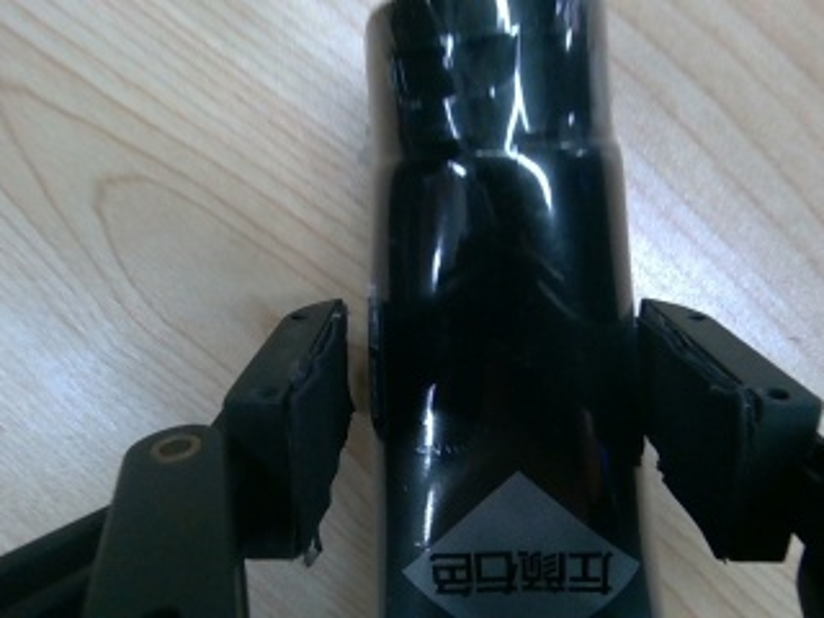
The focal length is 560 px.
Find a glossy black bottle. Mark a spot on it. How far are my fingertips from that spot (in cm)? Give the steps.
Where the fingertips would meet: pixel (486, 341), depth ~ 11.2 cm
Glossy black bottle: pixel (500, 294), depth ~ 7.2 cm
Forward = object depth - fingertip depth = 7.2 - 11.2 = -4.0 cm
Right of the fingertips ~ -0.1 cm
Down from the fingertips ~ -0.8 cm
Total distance = sqrt(forward**2 + right**2 + down**2) = sqrt((-4.0)**2 + (-0.1)**2 + (-0.8)**2) = 4.1 cm
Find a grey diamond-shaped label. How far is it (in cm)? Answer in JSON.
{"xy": [521, 562], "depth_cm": 7.2}
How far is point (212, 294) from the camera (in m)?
0.112
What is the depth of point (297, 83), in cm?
11.1
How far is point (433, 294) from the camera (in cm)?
7.3
